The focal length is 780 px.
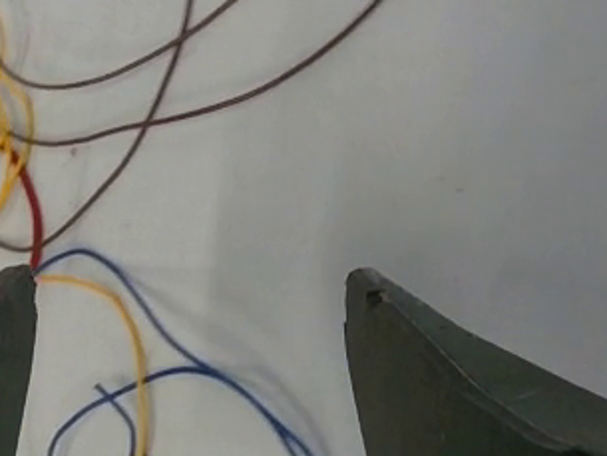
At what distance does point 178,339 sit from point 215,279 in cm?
2.4

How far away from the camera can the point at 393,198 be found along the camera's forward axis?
221 millimetres

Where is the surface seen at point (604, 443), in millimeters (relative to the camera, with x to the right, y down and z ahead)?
(26, 19, 73)

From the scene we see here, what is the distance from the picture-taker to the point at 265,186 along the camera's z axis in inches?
9.48

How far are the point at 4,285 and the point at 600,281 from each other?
13.8 cm

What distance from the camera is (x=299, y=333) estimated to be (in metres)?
0.23

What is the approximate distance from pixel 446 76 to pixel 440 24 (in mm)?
15

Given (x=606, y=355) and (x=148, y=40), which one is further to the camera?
(x=148, y=40)

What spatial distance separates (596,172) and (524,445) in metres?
0.14

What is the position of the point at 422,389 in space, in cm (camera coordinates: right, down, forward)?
(1.5, 2.0, 10.3)

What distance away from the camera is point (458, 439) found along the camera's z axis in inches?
3.54

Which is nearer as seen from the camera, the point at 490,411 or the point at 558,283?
the point at 490,411

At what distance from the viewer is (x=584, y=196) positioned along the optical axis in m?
0.20

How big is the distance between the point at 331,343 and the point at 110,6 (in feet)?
0.49

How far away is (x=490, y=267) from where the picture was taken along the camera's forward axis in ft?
0.68

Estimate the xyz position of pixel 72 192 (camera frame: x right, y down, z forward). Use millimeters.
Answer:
(-86, -13, 280)

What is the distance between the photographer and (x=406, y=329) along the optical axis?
11.1cm

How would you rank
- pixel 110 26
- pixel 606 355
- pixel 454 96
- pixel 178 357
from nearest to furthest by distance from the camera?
1. pixel 606 355
2. pixel 454 96
3. pixel 178 357
4. pixel 110 26

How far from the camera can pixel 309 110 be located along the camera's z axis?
23.6cm

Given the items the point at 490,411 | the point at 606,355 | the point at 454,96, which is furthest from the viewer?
the point at 454,96

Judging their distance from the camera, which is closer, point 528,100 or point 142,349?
point 528,100

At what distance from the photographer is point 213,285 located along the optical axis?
247mm
